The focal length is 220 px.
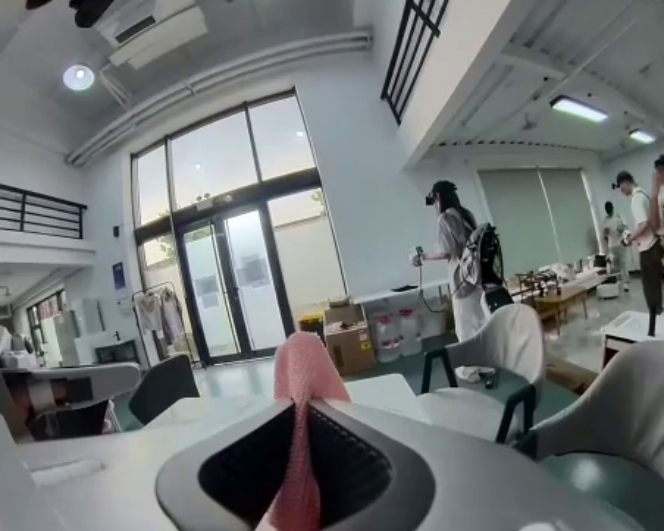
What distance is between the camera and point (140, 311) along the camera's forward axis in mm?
2696

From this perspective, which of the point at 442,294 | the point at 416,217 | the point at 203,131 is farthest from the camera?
the point at 203,131

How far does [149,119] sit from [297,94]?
8.353 ft

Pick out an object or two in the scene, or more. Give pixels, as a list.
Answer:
- cloth (301, 429)

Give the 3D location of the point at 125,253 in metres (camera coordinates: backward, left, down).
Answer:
(-2.826, 3.401, -0.304)

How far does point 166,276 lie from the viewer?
306.9cm

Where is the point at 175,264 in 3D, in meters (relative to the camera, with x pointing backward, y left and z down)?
(-3.075, 2.491, -0.062)

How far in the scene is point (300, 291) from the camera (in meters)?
3.11

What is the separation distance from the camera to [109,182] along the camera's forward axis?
9.478 ft

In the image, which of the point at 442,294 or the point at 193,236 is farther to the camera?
the point at 193,236

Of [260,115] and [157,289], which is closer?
[157,289]

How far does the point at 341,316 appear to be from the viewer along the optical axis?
8.211 ft

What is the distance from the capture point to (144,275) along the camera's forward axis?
10.014 ft

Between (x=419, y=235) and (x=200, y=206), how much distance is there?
126.34 inches

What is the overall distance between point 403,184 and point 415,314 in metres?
1.70

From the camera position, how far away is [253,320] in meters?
3.08

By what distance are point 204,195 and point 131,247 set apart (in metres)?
1.60

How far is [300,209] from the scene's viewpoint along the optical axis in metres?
3.18
